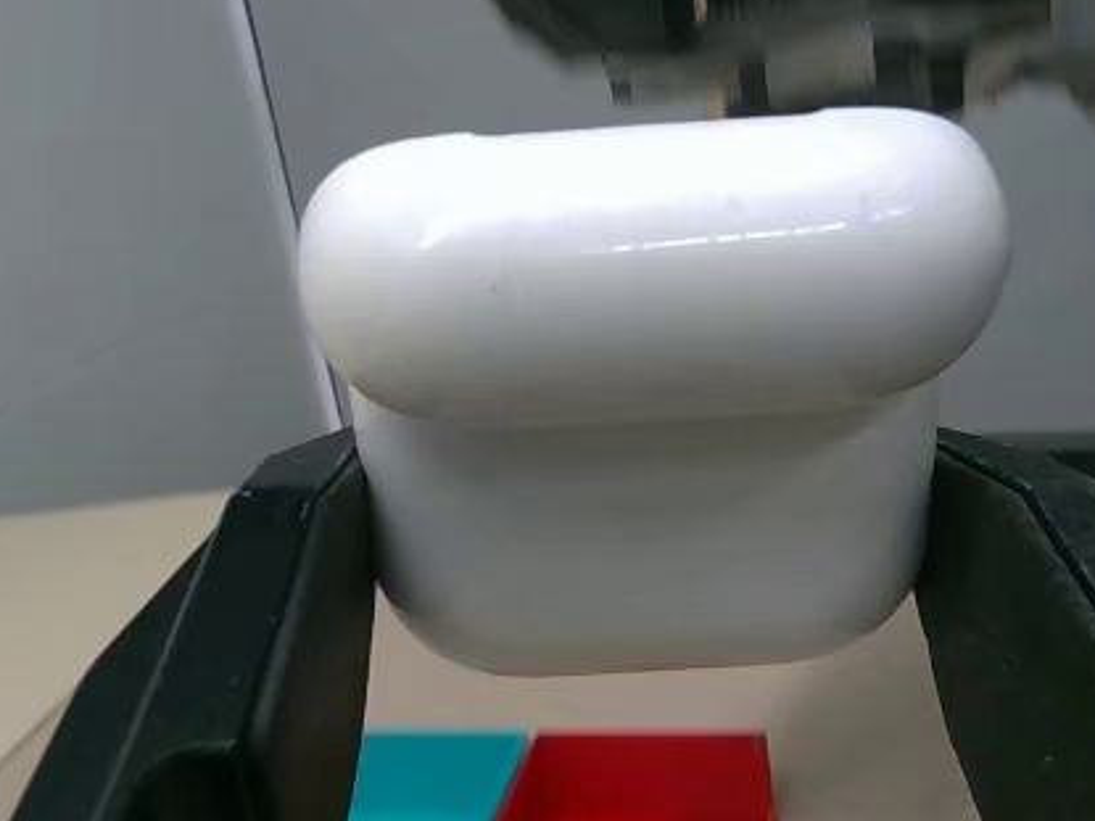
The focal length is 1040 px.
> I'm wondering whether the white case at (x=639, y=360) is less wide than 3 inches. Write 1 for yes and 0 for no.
1
